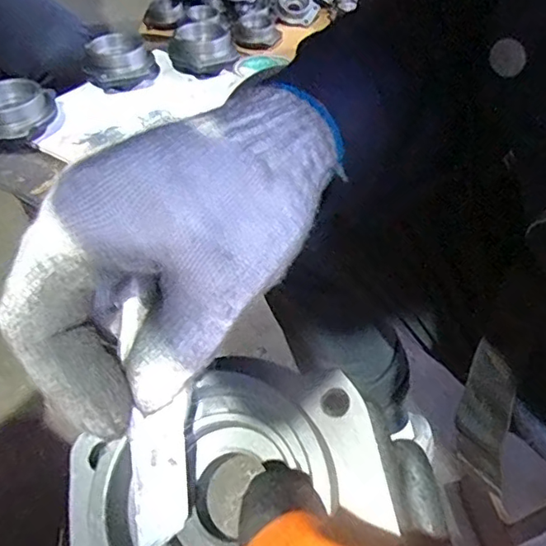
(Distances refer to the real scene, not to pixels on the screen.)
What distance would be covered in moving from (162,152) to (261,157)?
31 mm

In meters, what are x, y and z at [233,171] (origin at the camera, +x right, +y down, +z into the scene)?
(-0.012, -0.031, 0.164)

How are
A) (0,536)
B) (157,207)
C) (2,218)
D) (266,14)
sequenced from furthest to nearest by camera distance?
(266,14) > (2,218) > (0,536) > (157,207)

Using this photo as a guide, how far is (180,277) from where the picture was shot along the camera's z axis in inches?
6.47

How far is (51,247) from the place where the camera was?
0.507 ft

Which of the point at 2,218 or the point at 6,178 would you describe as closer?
the point at 6,178

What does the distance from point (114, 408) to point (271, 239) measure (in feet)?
0.23

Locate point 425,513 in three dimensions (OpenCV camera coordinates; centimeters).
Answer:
(5.8, 9.1, 21.3)

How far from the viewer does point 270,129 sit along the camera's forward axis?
0.17 meters

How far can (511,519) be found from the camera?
0.57 metres

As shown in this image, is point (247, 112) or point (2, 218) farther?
point (2, 218)

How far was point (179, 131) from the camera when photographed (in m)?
0.17

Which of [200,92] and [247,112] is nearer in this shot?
[247,112]

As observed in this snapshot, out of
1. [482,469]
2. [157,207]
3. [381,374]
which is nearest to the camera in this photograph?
[157,207]

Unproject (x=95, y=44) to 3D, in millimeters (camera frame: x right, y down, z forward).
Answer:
(-256, -331, 763)

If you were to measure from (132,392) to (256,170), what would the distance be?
81mm

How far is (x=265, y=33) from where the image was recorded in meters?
1.26

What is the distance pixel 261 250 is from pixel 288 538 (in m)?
0.08

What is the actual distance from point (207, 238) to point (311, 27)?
4.488 feet

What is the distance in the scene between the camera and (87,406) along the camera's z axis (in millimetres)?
167

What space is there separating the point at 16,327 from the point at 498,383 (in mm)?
221

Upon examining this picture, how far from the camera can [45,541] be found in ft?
2.08

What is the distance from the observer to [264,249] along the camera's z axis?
0.551 ft
